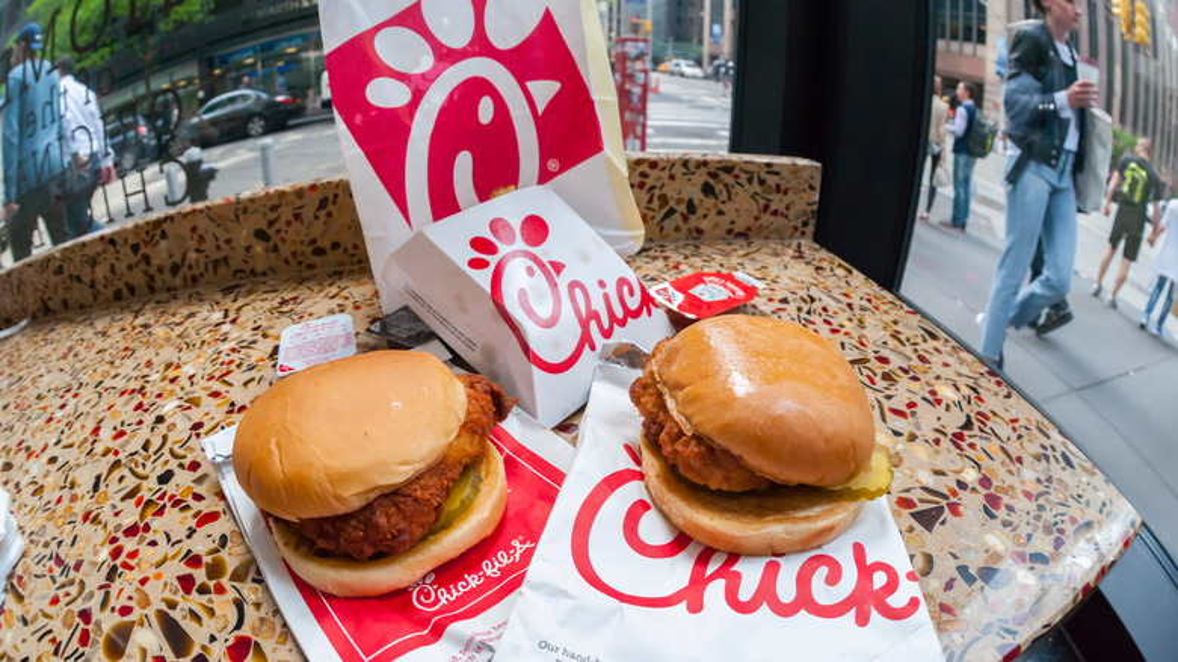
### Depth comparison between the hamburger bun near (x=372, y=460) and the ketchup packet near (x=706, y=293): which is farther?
The ketchup packet.

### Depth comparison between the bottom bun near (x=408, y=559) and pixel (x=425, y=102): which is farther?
Pixel (x=425, y=102).

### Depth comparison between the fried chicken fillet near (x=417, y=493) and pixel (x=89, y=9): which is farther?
Pixel (x=89, y=9).

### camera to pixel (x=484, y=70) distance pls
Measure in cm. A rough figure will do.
41 cm.

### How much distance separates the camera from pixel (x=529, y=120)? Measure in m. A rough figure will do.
0.43 m.

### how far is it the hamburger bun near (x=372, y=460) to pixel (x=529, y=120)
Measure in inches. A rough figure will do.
9 in.

